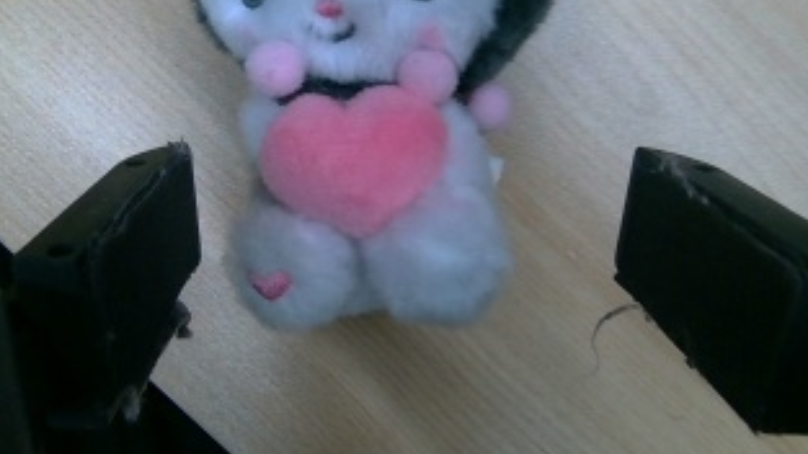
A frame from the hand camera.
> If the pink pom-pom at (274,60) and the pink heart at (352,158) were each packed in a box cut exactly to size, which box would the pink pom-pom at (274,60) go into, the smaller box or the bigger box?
the smaller box
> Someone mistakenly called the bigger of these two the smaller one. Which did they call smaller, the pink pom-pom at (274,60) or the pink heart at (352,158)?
the pink heart
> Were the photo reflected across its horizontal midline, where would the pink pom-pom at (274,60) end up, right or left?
left
